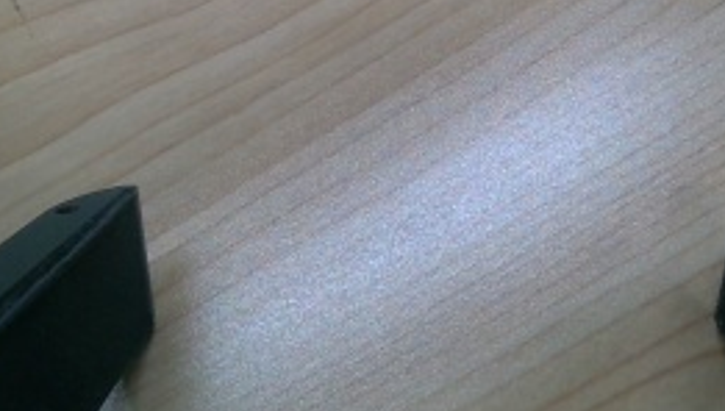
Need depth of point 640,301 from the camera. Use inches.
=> 3.9 inches
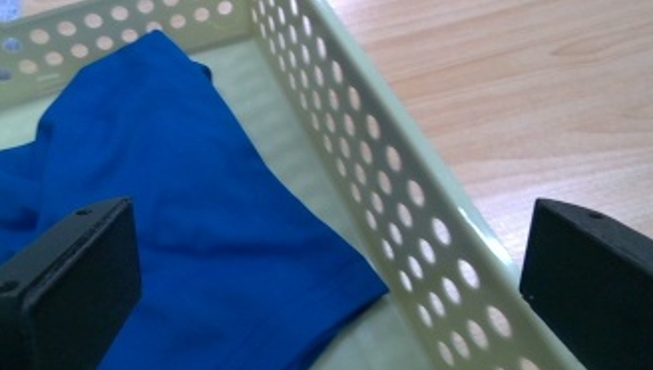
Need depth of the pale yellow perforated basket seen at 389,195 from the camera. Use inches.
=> 6.5 inches
